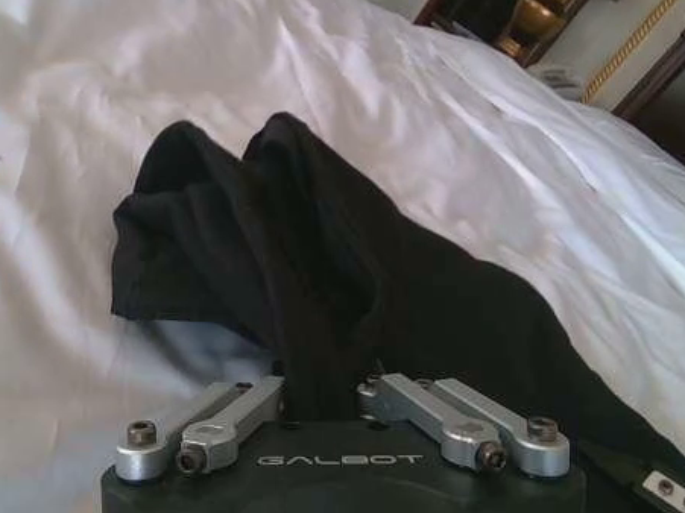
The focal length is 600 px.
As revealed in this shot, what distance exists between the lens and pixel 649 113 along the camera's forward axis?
218.7cm

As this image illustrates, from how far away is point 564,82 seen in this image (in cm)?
228.5

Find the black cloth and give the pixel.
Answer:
[303,242]

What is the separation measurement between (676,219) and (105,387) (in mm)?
958

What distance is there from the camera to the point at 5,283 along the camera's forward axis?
7.92 inches

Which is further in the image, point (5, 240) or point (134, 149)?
point (134, 149)

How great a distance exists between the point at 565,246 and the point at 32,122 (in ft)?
1.908

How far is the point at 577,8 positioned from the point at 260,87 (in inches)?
98.53

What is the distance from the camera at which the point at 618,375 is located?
486 millimetres

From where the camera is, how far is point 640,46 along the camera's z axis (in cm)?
231.6

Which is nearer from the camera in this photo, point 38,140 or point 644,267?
point 38,140

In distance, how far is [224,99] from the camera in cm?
44.7

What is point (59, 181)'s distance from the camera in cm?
25.3

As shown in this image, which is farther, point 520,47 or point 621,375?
point 520,47

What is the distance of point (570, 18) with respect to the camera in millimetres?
2600

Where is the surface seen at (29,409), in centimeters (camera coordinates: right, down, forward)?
(-9.6, 4.7, 17.8)

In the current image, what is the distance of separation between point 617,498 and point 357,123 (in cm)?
40.6

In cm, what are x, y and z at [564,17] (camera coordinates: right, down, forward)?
(90.4, -98.2, 249.7)
